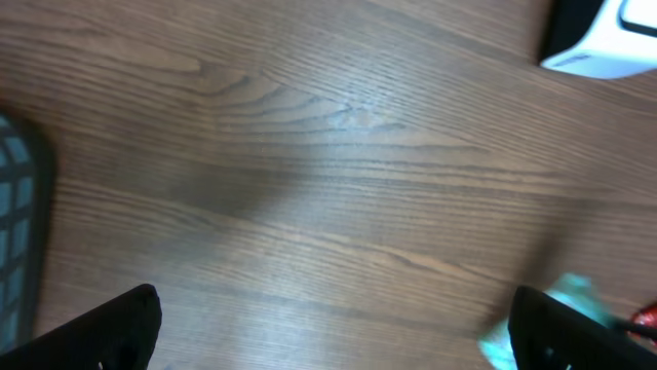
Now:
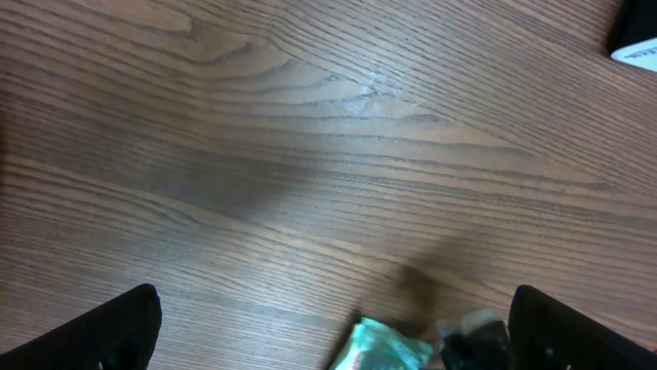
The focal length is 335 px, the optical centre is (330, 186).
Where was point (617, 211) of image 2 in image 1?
[570, 195]
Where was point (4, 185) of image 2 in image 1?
[56, 202]
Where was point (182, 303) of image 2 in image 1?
[200, 296]
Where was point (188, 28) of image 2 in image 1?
[198, 68]
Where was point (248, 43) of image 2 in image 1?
[246, 77]
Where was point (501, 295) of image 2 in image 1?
[477, 275]
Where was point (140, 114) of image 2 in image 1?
[162, 138]
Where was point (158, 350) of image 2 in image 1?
[182, 340]
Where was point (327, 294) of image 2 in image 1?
[324, 282]
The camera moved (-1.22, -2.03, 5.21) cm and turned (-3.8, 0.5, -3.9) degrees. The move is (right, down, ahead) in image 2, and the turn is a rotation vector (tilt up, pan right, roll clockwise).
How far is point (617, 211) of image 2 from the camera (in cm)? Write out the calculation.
Match in image 1: (570, 195)
Lens distortion: small
Corrected for the turn = (570, 195) rotated by (3.8, -0.5, 3.9) degrees = (565, 189)
Shift in x = 565 - 617 = -52 px
Pixels from centre = 565 - 330 = 235 px
Depth = (focal length · move right - pixels from centre · move ahead) / shift = (335 · (-1.22) - 235 · 5.21) / (-52) = (-408.7 - 1224.35) / (-52) = -1633.05 / (-52) = 31.4 cm
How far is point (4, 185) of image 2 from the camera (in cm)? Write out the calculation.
Match in image 1: (56, 202)
Lens distortion: small
Corrected for the turn = (56, 202) rotated by (3.8, -0.5, 3.9) degrees = (51, 161)
Shift in x = 51 - 4 = 47 px
Pixels from centre = 51 - 330 = -279 px
Depth = (focal length · move right - pixels from centre · move ahead) / shift = (335 · (-1.22) - (-279) · 5.21) / 47 = (-408.7 - (-1453.59)) / 47 = 1044.89 / 47 = 22.2 cm
